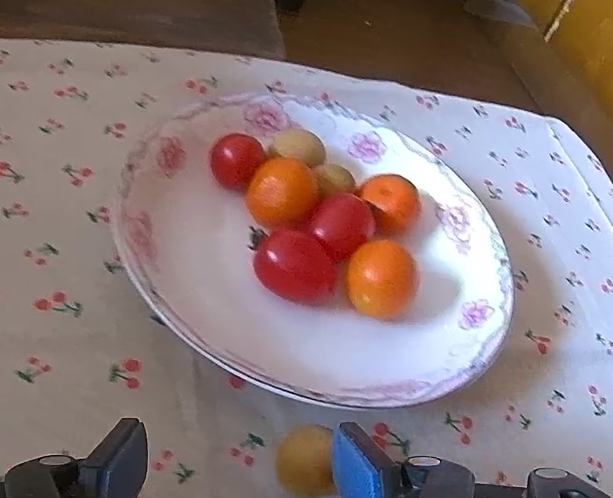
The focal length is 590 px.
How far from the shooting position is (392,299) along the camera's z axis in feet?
0.818

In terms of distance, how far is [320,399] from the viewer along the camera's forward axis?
194mm

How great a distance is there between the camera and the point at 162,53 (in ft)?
1.197

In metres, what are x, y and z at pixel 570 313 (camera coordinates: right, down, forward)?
(0.155, 0.035, 0.318)

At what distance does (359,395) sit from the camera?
8.15 inches

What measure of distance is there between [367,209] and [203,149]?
0.287 feet

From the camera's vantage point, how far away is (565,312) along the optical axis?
318 mm

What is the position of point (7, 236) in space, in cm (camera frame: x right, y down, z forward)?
(-13.3, -0.8, 24.0)

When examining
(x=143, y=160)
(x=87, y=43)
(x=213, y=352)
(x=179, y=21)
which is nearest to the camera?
(x=213, y=352)

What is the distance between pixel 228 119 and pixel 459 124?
19.2 centimetres

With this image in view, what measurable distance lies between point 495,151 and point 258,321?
247mm

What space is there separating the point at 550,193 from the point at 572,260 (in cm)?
6.3

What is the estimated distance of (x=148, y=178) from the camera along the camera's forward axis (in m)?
0.255

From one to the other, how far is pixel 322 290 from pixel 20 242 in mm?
136

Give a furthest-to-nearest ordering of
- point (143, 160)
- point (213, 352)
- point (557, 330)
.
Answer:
point (557, 330), point (143, 160), point (213, 352)

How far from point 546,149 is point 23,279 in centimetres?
38.1

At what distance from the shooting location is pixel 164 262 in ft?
0.786

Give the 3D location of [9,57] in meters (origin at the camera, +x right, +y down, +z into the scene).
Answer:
(-0.185, -0.126, 0.325)

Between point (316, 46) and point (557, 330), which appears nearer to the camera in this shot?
point (557, 330)

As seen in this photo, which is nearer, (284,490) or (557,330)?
(284,490)

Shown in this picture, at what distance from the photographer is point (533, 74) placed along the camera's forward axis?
108.6cm

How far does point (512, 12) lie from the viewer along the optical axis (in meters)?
1.138

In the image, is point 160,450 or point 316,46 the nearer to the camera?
point 160,450
